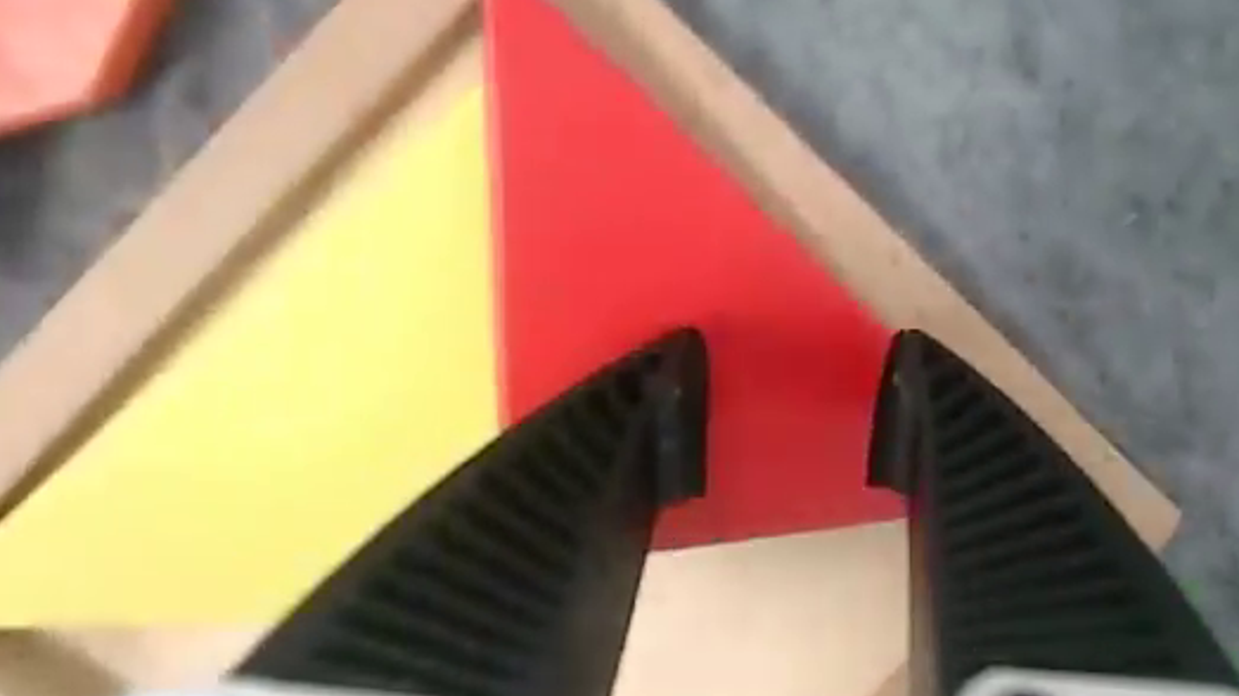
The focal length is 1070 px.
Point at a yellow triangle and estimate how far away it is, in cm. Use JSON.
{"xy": [335, 387], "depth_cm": 12.6}
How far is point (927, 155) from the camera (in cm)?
13.4
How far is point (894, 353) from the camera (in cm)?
12.5
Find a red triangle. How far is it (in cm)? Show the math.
Location: (631, 237)
Edges: (515, 418), (740, 187)
Size in pixels = √((740 - 515)² + (418 - 187)²) = 322 px
Real size ≈ 3.8 cm
Depth = focal length · real size / size in pixels = 1070 · 3.8 / 322 = 12.6 cm
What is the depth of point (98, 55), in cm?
11.6
